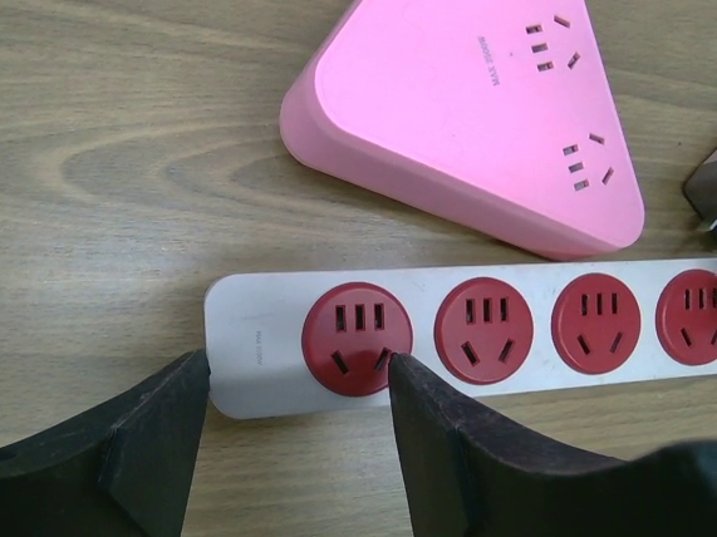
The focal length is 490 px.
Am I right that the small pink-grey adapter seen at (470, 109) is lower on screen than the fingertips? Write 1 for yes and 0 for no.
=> 0.
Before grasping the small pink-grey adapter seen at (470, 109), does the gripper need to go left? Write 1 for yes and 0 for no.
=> 0
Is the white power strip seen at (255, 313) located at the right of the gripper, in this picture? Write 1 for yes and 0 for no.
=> 0
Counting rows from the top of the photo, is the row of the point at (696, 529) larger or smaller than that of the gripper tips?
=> Larger.
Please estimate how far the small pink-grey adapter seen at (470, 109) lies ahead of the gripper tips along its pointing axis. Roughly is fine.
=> Roughly 6 centimetres.
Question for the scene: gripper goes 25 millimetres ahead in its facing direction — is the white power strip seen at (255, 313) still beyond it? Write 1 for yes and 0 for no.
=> 0
